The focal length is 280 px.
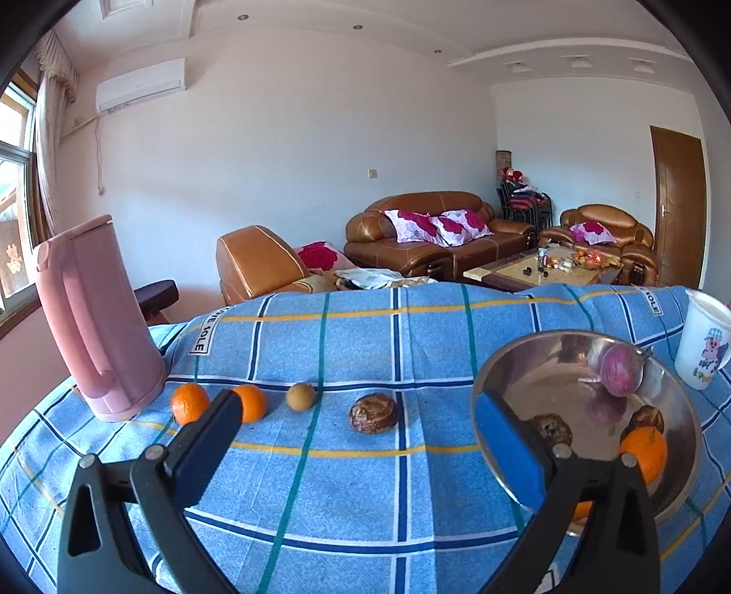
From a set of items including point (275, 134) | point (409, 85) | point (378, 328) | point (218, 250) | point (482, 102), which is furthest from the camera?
point (482, 102)

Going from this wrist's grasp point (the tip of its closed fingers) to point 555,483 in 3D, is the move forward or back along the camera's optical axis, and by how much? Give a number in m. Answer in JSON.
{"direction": "back", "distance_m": 0.081}

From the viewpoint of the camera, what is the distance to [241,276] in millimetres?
1106

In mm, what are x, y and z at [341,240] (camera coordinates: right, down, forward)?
(-152, -699, 2645)

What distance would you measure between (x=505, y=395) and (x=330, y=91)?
2.949 m

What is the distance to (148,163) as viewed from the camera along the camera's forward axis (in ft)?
5.009

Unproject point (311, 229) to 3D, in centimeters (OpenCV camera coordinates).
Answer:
(-42.0, -75.7, 246.2)

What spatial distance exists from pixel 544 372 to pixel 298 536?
0.264 metres

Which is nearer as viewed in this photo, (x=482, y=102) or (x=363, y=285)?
(x=363, y=285)

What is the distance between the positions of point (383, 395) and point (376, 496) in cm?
8.9

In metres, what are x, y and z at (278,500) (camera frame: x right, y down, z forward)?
(-0.056, 0.134, 0.161)

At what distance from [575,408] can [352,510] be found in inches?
8.40

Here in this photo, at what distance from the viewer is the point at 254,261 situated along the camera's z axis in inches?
45.37

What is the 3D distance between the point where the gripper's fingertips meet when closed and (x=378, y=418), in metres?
0.093

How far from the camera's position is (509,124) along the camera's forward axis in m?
3.164

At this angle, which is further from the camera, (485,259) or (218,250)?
(485,259)

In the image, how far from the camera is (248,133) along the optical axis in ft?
6.210

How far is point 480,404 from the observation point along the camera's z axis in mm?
100

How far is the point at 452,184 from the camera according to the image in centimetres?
315.7

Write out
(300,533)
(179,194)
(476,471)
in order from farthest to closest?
1. (179,194)
2. (476,471)
3. (300,533)

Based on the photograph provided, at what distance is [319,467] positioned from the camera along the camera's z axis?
190mm

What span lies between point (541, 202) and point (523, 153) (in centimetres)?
94.8

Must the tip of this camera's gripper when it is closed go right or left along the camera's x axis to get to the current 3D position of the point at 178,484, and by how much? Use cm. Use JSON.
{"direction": "left", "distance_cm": 4.9}

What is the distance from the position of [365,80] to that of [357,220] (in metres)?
1.643

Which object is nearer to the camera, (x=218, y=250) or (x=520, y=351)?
(x=520, y=351)

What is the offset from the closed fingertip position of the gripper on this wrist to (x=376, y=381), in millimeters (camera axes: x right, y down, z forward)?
(19, 32, 135)

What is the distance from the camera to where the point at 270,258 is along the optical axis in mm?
1174
